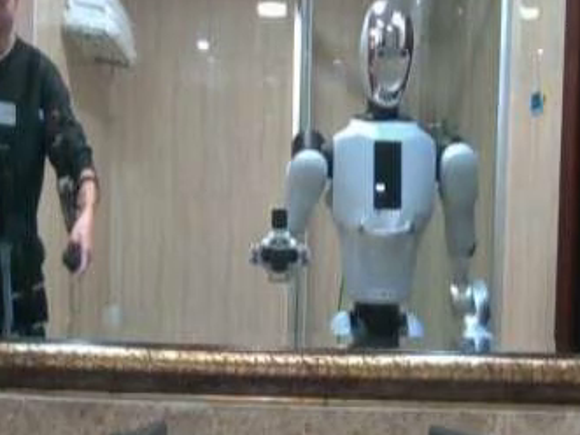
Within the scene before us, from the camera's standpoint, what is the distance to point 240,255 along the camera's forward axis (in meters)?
1.49

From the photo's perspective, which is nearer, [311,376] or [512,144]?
[311,376]

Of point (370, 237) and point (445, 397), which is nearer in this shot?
point (445, 397)

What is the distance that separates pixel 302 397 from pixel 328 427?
3.0 cm

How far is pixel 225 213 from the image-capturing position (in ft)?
4.93

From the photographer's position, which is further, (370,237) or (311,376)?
(370,237)

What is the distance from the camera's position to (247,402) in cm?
49.7

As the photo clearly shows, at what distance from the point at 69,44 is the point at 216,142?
1.343ft

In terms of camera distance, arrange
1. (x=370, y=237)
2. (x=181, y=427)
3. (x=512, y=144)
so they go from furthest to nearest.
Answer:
(x=512, y=144) > (x=370, y=237) > (x=181, y=427)

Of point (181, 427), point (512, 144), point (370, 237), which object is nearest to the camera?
point (181, 427)

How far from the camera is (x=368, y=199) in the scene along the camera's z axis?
0.94 m

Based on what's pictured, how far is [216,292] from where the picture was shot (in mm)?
1471

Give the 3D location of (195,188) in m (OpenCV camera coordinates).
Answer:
(-0.245, -0.052, 1.498)

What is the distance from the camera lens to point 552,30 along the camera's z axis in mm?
1236

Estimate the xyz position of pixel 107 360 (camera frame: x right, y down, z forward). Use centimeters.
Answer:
(-15.7, 9.3, 48.9)

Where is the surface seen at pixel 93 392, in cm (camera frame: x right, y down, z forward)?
(-16.9, 11.3, 48.7)

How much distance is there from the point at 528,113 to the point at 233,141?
0.71m

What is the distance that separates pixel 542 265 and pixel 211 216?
78.7cm

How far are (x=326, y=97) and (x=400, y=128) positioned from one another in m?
0.57

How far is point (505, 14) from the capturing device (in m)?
1.39

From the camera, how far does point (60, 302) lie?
44.02 inches

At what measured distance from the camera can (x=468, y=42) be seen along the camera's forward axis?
62.17 inches

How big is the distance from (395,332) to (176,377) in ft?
1.71
